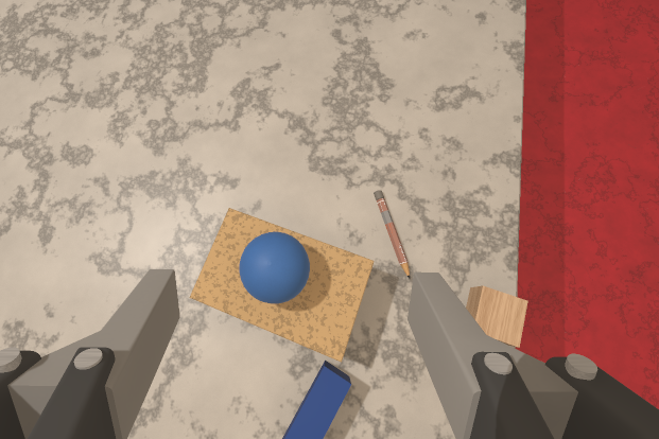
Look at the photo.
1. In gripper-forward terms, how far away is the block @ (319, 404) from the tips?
Looks like 14.8 cm.
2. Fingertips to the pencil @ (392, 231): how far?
It's 30.2 cm.
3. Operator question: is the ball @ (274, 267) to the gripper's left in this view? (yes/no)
Yes
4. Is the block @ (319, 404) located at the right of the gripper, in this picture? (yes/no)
Yes
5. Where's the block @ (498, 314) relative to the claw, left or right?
For the block @ (498, 314), it's right.
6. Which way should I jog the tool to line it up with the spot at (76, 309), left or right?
Left, no doubt.
